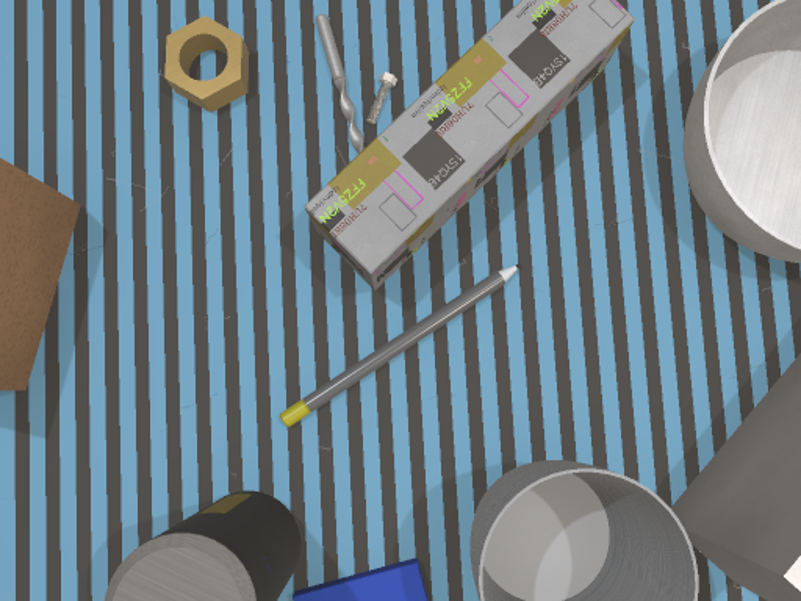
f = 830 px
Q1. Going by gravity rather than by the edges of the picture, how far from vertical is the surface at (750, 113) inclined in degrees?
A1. 90 deg.

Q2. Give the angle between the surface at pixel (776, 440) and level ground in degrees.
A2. 90 deg.

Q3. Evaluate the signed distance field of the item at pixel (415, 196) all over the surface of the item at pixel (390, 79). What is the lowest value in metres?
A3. 0.020 meters.

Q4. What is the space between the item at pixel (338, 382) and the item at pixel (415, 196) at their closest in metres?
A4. 0.026 meters.

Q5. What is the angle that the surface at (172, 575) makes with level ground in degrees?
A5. 0 deg.

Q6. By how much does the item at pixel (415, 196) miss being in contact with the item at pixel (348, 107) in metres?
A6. 0.011 meters.

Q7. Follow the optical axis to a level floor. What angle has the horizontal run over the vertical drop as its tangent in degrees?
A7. 6 deg.

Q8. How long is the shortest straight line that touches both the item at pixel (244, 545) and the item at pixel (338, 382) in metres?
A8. 0.035 meters.

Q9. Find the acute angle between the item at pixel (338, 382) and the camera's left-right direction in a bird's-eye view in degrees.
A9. 33 deg.

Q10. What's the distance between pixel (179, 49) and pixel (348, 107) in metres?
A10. 0.090 meters.

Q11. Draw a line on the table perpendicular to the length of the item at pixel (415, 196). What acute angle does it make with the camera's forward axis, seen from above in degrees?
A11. 44 deg.

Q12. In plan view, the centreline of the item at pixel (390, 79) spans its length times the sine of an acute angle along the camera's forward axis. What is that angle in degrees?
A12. 68 deg.

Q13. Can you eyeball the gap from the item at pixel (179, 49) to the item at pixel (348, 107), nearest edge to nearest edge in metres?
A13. 0.039 meters.

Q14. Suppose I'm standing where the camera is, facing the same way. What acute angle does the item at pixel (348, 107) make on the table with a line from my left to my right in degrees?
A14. 74 deg.

